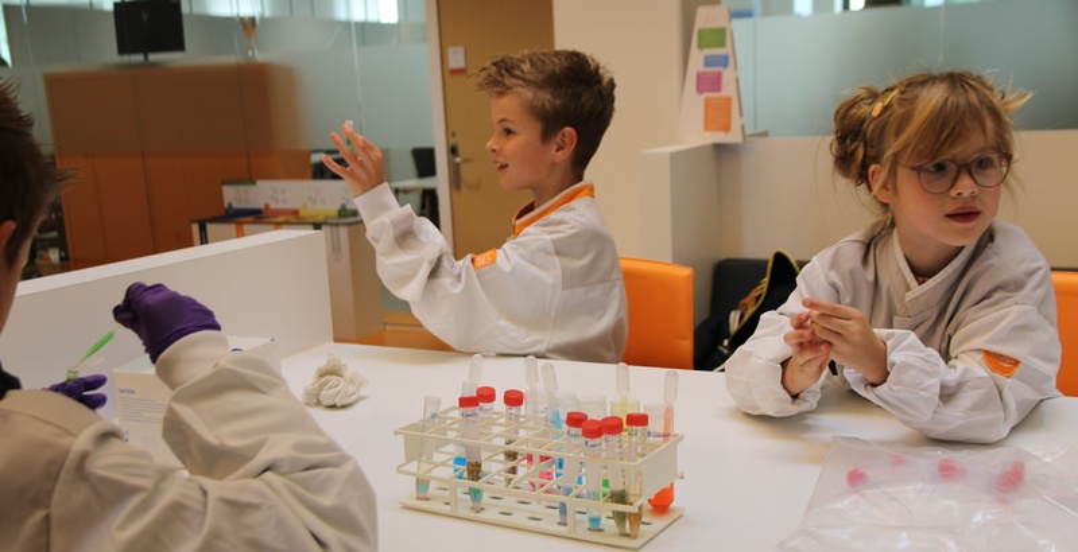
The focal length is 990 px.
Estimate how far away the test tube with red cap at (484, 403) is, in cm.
133.5
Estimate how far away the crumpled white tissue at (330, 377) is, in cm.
167.4
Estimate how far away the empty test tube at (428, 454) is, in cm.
129.4
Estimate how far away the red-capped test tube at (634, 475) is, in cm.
114.3
